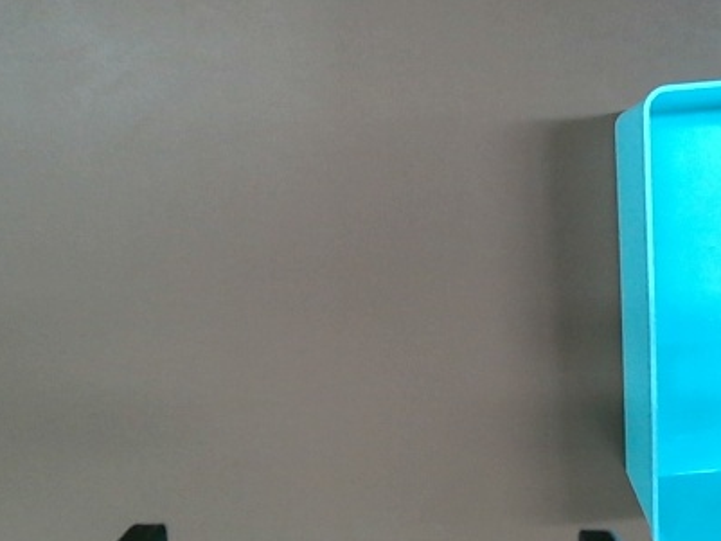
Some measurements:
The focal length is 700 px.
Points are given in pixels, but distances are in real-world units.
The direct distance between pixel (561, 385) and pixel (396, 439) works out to 14 centimeters.
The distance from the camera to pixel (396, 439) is 57 centimeters.
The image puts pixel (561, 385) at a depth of 55 centimeters.
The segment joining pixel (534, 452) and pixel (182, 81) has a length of 40 centimeters.
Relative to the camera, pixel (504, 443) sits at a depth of 56 centimeters.
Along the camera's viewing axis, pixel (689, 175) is 52 centimeters out.
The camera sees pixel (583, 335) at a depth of 54 centimeters.
